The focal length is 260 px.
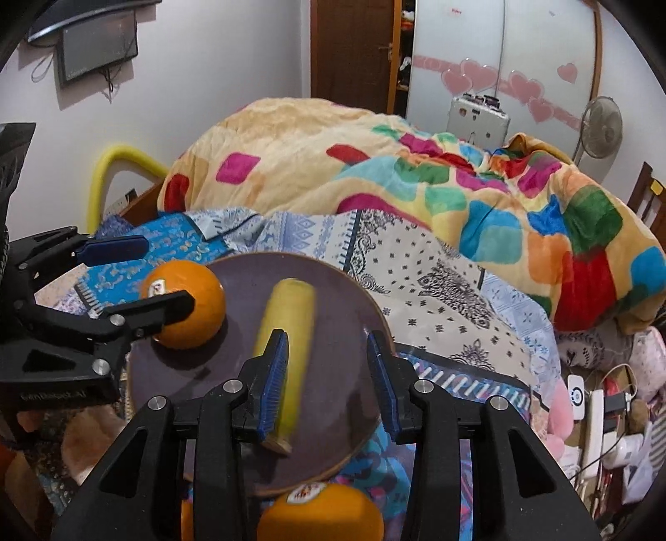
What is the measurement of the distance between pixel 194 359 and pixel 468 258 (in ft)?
1.274

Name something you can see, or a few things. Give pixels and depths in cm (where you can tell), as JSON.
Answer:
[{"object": "orange", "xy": [206, 305], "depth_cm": 15.7}, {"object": "dark purple plate", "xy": [333, 291], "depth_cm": 20.5}, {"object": "blurred banana", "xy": [299, 347]}]

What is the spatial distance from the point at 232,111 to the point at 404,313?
6.096 ft

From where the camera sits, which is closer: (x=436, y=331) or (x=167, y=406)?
(x=167, y=406)

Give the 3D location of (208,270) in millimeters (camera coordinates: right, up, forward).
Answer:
(-85, 4, 174)

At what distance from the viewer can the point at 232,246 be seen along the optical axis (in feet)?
1.288

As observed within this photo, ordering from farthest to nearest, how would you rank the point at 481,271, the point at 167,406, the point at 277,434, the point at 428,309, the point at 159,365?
the point at 481,271
the point at 428,309
the point at 159,365
the point at 277,434
the point at 167,406

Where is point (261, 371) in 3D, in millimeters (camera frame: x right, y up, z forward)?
(-23, -34, 85)

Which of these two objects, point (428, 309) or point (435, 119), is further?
point (435, 119)

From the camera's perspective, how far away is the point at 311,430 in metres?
0.134

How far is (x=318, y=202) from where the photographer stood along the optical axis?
376 millimetres

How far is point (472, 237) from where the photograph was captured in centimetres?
36.8

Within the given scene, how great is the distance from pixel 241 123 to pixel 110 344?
0.659m

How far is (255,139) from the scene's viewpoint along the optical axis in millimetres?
527

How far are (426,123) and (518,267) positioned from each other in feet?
5.383

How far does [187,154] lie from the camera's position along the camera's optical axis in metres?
0.556

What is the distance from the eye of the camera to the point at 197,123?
121.7 centimetres

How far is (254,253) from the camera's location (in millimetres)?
231
